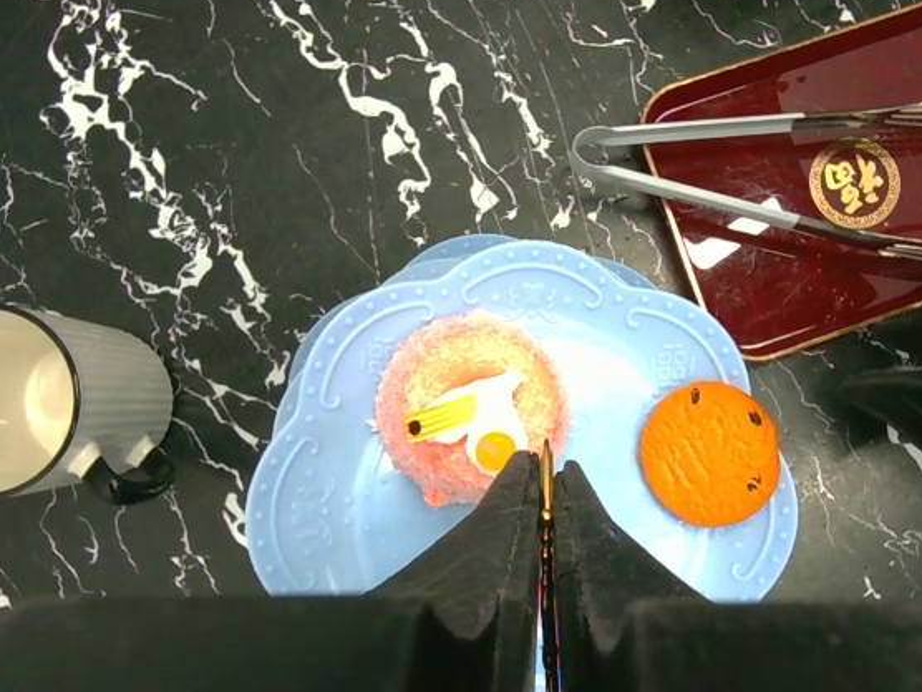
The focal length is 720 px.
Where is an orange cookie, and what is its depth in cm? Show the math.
Position in the image: (708, 442)
Edges: (709, 382), (709, 526)
Size in pixels = 526 − 382 = 144 px
Actual size ≈ 4.2 cm
Depth = focal length × actual size ÷ size in pixels = 720 × 4.2 ÷ 144 = 21.0 cm
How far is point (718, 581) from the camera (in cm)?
21.7
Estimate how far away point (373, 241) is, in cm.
42.1
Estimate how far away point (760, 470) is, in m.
0.207
